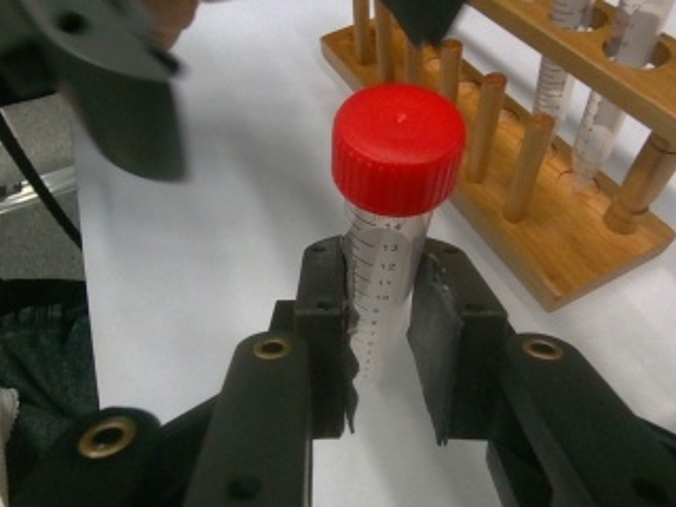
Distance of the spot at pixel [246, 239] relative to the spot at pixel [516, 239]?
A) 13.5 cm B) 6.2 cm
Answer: A
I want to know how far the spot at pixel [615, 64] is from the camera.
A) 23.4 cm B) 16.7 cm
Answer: B
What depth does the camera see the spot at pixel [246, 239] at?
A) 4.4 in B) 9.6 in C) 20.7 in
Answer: B
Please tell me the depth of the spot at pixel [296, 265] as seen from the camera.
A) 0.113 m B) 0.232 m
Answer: B
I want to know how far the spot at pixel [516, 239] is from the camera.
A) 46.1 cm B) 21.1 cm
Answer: B
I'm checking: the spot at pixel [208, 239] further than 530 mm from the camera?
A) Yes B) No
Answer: B
